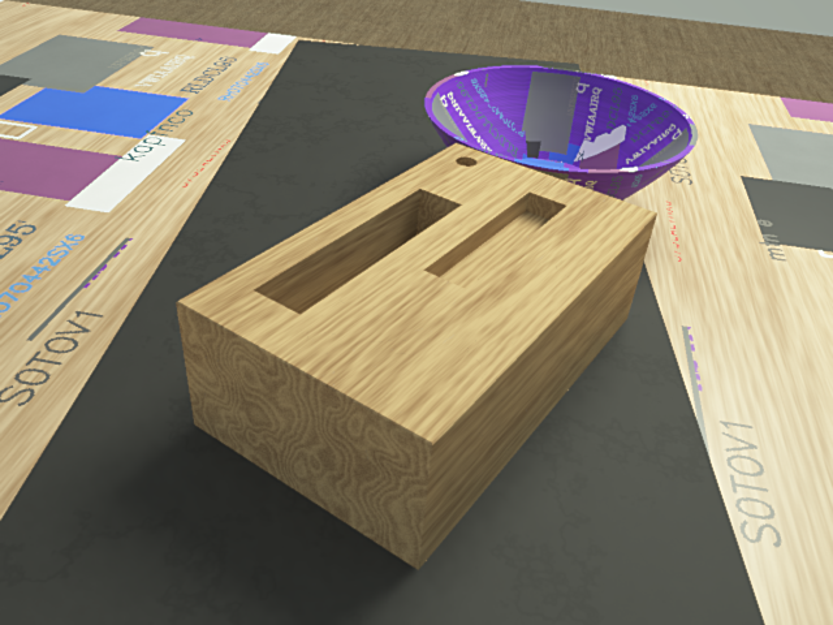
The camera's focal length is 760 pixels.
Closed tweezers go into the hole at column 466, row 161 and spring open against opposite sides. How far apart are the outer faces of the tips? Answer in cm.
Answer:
1.0
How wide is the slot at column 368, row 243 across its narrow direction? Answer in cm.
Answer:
2.1
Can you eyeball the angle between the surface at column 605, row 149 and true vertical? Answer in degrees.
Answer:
41
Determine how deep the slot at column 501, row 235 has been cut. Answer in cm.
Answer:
0.9
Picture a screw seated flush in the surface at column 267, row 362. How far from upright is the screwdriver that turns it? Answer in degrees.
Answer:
89
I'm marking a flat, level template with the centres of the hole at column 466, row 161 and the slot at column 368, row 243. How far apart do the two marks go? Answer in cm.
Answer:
8.3
